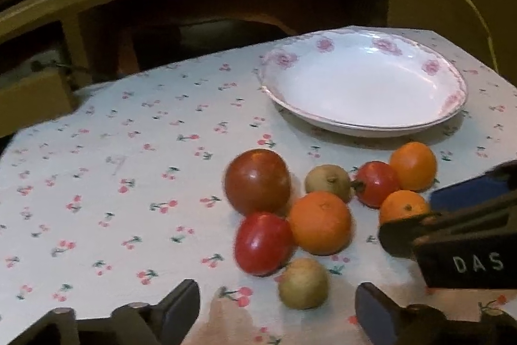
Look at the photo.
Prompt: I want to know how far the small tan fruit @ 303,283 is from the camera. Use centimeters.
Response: Roughly 16.4 centimeters

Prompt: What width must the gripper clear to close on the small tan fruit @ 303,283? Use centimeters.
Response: Roughly 2.6 centimeters

